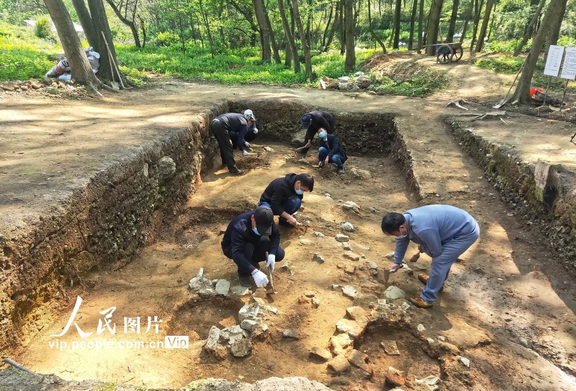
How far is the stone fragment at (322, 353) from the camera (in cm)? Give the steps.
Edges: (309, 351), (331, 357)
Physical span ≈ 19.6 cm
Apparent span = √((331 - 309)² + (357 - 351)²) = 23 px
Focal length ≈ 330 px
Depth = focal length × physical span / apparent span = 330 × 19.6 / 23 = 281.2 cm
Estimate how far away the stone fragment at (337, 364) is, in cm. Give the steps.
Edges: (327, 364), (350, 364)
Physical span ≈ 19.3 cm
Apparent span = 350 - 327 = 23 px
Depth = focal length × physical span / apparent span = 330 × 19.3 / 23 = 276.9 cm
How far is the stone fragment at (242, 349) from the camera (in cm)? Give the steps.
Edges: (229, 348), (252, 348)
Physical span ≈ 19.5 cm
Apparent span = 252 - 229 = 23 px
Depth = focal length × physical span / apparent span = 330 × 19.5 / 23 = 279.8 cm
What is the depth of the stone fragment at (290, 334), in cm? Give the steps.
Edges: (282, 332), (299, 335)
Physical span ≈ 16.3 cm
Apparent span = √((299 - 282)² + (335 - 332)²) = 17 px
Depth = focal length × physical span / apparent span = 330 × 16.3 / 17 = 316.4 cm
